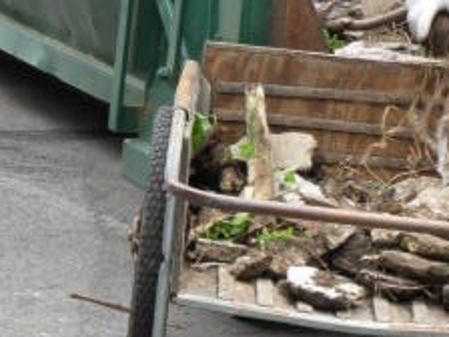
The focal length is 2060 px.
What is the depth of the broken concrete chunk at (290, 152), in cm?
503.9
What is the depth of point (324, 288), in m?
4.297
